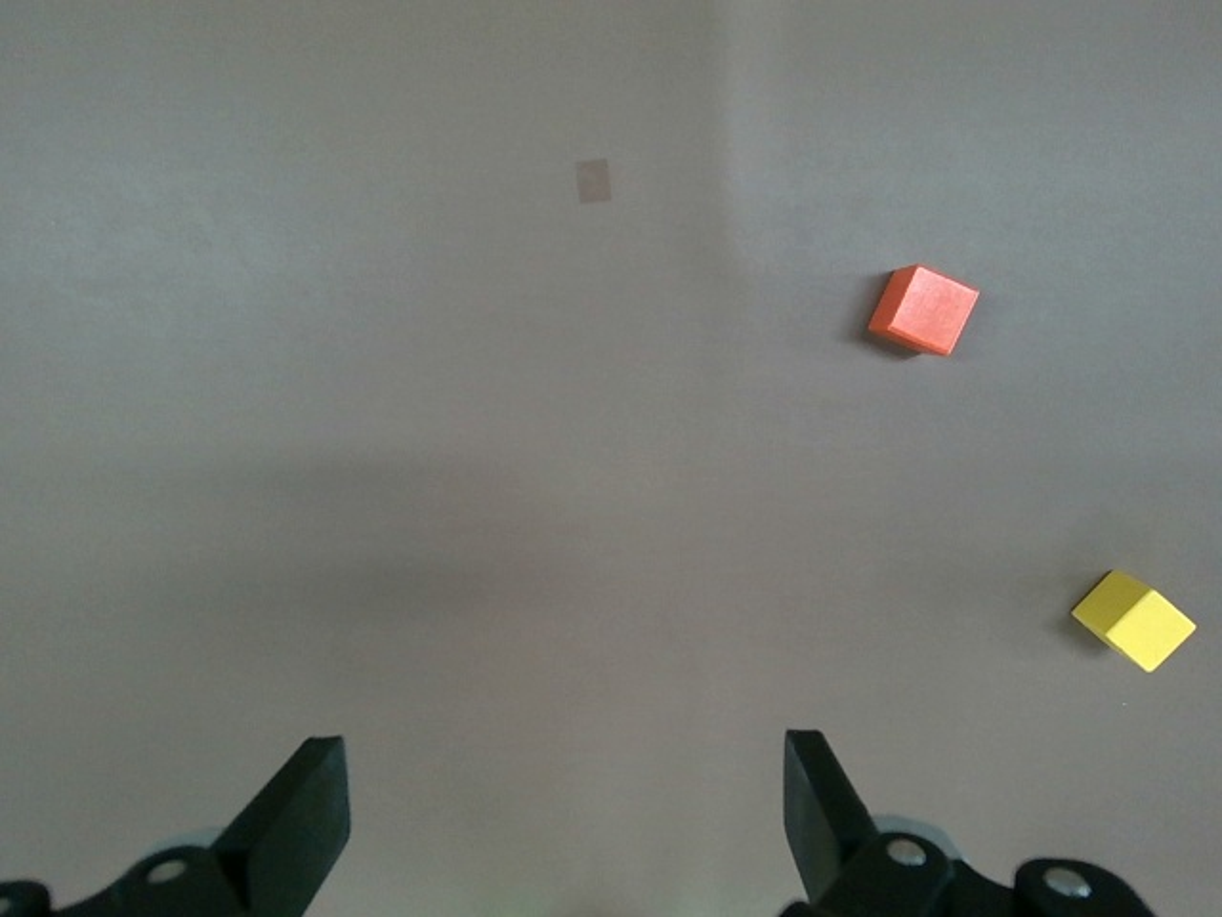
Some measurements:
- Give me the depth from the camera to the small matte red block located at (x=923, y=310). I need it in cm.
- I'd say 51.6 cm.
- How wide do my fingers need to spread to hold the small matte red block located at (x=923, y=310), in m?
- About 0.059 m, judging by the image.
